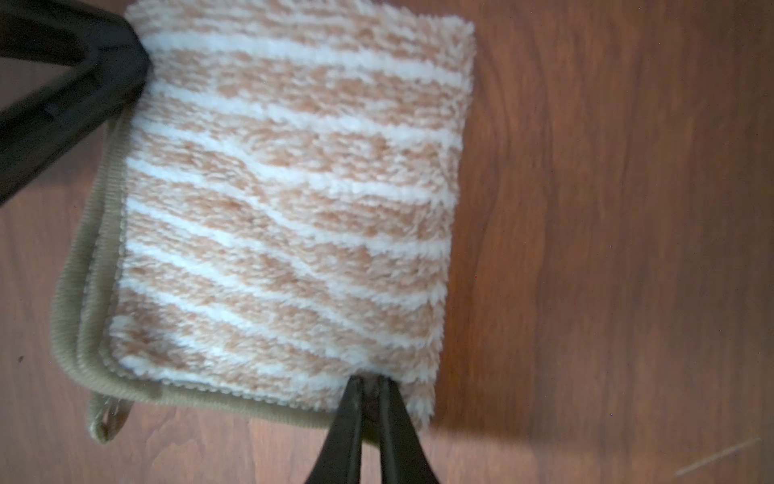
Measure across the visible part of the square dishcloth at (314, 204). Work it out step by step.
Real span ~ 11.0 cm
Edge pixels: (125, 182), (453, 221)
Apparent span = sqrt((453 - 125)**2 + (221 - 182)**2) = 330 px
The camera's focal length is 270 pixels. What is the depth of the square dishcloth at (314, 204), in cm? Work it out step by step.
Distance = focal length * real span / apparent span = 270 * 11.0 / 330 = 9.0 cm
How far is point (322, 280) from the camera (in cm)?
8.8
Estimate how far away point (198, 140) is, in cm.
8.6
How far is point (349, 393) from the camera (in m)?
0.083
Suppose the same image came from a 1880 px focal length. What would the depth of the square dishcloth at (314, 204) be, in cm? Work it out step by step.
Distance = focal length * real span / apparent span = 1880 * 11.0 / 330 = 62.7 cm
